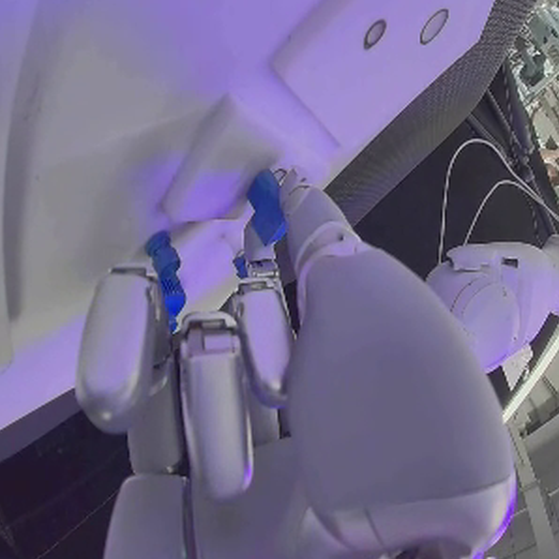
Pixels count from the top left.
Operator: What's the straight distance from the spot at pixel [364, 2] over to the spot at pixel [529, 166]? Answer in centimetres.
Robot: 68.9cm.
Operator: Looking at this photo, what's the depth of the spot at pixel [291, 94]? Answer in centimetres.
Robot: 10.4cm.
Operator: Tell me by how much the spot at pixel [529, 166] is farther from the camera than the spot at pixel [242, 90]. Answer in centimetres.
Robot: 31.6cm.
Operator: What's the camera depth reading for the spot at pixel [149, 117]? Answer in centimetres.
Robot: 6.9cm.
